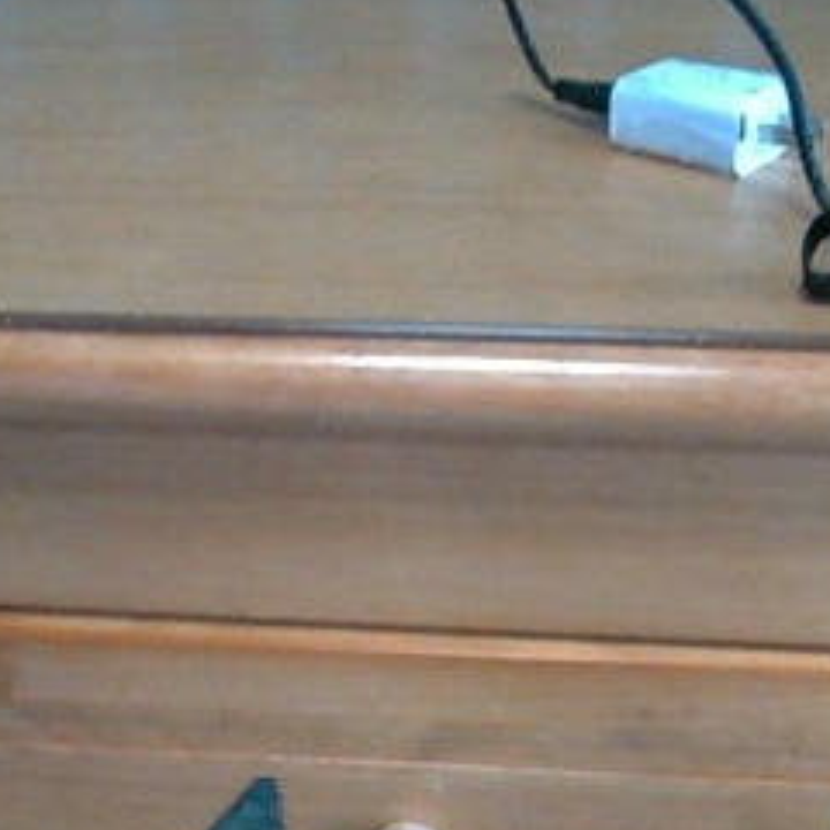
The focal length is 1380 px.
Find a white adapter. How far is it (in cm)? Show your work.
Pixel: (707, 115)
Endpoints: (609, 101), (790, 131)
Size in the image = √((790 - 609)² + (131 - 101)²) = 183 px
Physical size ≈ 5.8 cm
Distance from the camera = focal length · physical size / size in the image = 1380 · 5.8 / 183 = 43.7 cm
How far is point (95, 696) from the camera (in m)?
0.397
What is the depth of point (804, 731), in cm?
37.6
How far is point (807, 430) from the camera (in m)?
0.318
